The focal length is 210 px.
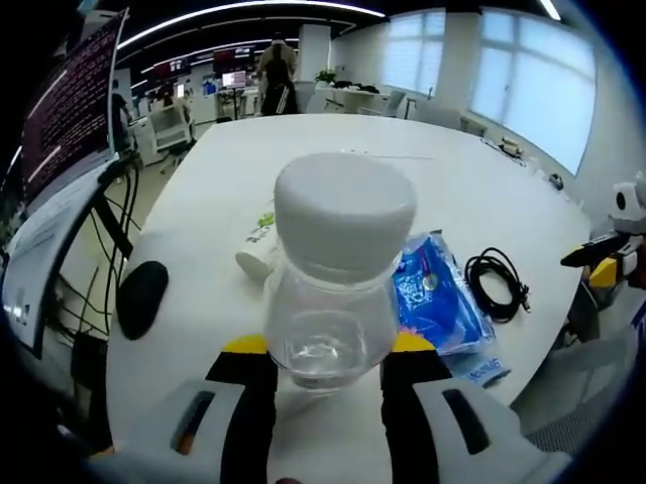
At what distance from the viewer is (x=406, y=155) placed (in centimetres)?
55.3

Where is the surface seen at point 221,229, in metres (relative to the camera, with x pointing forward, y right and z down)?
(0.278, -0.155, -0.015)

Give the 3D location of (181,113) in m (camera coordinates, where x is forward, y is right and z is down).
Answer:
(1.607, -1.636, -1.394)

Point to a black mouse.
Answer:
(141, 296)

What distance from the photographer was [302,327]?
2.72 inches

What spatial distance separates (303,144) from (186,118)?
2327 millimetres

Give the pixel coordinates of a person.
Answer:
(275, 76)

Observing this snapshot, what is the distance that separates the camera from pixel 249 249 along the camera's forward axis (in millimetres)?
187

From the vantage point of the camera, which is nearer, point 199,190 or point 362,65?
point 199,190

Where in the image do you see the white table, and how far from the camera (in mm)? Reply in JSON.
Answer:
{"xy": [333, 142], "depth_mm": 571}

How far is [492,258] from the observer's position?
0.25 meters

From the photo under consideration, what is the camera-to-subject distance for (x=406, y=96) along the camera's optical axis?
2534 mm

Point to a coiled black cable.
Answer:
(494,282)

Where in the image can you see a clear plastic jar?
(338, 272)

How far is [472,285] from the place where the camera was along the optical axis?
0.22 metres

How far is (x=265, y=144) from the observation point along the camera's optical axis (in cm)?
53.8

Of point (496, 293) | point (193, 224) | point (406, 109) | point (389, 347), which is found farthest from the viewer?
point (406, 109)

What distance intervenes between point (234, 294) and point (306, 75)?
576.9 centimetres

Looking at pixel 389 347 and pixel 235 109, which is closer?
pixel 389 347

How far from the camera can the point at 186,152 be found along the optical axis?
206.0 centimetres

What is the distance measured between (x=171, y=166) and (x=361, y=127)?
2.74 metres

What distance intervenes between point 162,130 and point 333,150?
7.792ft

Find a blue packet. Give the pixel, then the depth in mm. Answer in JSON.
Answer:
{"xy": [440, 296], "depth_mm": 184}
